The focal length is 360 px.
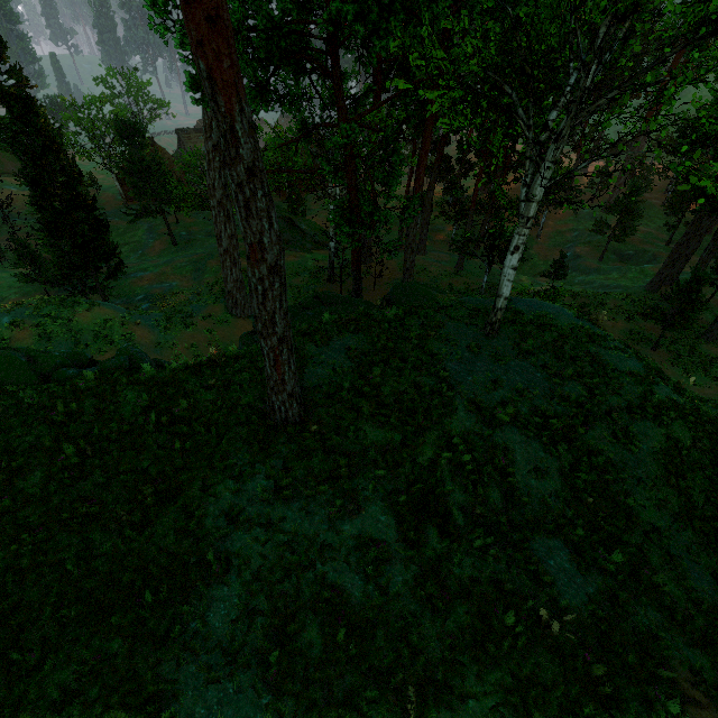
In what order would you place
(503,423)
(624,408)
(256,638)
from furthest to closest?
(624,408)
(503,423)
(256,638)

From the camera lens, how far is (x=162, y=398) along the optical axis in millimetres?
10500

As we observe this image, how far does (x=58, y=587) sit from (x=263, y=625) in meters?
3.97

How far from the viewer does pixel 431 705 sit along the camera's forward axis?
5.76 m

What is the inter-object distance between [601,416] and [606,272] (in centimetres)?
3436

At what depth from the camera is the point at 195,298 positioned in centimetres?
3322

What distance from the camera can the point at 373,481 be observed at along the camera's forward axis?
8523mm

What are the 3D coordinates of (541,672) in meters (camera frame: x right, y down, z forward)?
(3.26, 5.60, 6.41)

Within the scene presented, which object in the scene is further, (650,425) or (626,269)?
(626,269)

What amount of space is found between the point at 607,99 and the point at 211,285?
33407 millimetres

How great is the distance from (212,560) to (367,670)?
3.46 meters

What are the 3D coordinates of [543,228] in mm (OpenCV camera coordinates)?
(26635, -18863, 51812)

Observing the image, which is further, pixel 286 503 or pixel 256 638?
pixel 286 503

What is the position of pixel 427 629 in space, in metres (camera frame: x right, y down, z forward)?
(1.26, 4.97, 6.58)

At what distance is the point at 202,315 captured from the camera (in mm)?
27359

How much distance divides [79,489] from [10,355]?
7924mm

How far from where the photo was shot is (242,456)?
29.8 feet

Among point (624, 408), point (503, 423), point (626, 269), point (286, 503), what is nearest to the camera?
point (286, 503)

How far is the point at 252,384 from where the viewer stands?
10992 mm

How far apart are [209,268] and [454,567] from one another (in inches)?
1458

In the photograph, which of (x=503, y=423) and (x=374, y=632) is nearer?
(x=374, y=632)

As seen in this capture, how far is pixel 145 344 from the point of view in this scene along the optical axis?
2325 centimetres

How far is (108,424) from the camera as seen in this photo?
9711 mm
